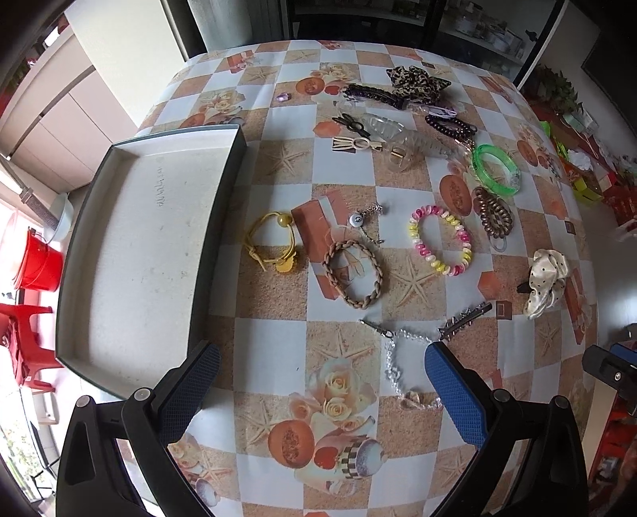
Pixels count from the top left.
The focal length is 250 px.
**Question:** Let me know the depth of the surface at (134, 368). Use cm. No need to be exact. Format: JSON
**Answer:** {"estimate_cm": 18}

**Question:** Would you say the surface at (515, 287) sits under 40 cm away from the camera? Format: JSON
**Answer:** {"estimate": true}

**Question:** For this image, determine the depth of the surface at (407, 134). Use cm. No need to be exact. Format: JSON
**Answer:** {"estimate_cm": 22}

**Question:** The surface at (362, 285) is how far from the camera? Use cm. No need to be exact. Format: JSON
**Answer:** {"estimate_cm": 21}

